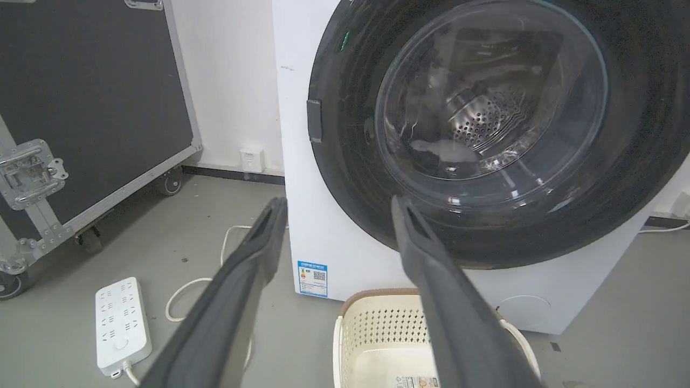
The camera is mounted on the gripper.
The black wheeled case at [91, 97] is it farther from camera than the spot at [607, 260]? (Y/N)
Y
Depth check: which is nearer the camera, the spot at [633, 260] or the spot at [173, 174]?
spot at [633, 260]
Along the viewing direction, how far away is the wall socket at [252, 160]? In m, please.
1.134
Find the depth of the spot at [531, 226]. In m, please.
0.397
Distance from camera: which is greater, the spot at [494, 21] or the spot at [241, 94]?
spot at [241, 94]
